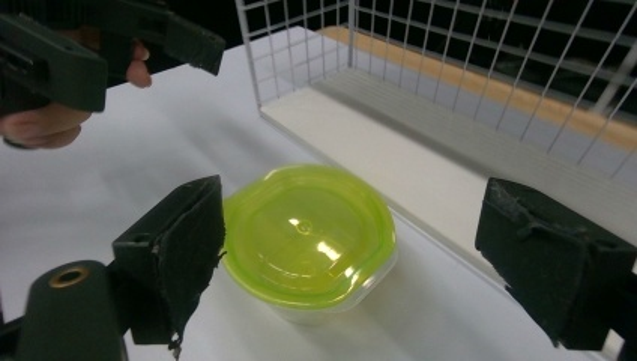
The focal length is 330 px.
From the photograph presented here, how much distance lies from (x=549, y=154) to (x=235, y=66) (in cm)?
42.2

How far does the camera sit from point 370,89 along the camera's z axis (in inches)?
15.96

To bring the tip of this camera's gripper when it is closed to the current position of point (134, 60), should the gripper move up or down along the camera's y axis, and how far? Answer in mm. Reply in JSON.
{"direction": "up", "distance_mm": 87}

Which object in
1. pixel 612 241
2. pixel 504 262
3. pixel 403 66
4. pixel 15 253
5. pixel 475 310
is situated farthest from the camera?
pixel 403 66

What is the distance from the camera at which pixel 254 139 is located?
1.194 feet

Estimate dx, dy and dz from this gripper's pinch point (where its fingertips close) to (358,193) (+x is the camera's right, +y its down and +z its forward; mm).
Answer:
(18, 2, 103)

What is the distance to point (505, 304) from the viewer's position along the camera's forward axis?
0.722 ft

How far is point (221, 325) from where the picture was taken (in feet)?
0.712

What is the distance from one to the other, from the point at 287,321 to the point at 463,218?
0.506 ft

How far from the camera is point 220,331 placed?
0.702ft

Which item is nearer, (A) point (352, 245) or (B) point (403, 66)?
(A) point (352, 245)

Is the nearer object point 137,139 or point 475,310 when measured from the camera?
point 475,310

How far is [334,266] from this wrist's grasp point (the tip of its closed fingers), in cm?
8.2

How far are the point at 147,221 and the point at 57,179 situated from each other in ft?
1.121

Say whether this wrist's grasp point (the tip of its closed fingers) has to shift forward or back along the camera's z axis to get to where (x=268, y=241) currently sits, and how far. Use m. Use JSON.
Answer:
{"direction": "forward", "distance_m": 0.086}

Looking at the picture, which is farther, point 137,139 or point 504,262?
point 137,139

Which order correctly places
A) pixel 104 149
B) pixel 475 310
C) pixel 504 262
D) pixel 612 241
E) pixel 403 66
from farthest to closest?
1. pixel 403 66
2. pixel 104 149
3. pixel 475 310
4. pixel 504 262
5. pixel 612 241

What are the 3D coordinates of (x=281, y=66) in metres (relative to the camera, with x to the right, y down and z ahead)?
(-0.054, -0.170, 0.490)

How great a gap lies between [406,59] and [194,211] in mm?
496

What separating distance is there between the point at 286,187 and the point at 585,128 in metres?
0.379

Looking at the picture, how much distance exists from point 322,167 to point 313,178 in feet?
0.035

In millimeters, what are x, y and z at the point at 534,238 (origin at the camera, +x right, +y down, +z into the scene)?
(48, 13, 72)

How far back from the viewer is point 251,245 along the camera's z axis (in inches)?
7.68

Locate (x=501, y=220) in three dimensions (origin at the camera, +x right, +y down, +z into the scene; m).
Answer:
(0.047, 0.010, 0.083)

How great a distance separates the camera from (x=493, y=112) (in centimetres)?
35.7

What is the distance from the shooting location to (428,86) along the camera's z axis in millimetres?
399

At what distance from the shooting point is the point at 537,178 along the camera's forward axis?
0.932 feet
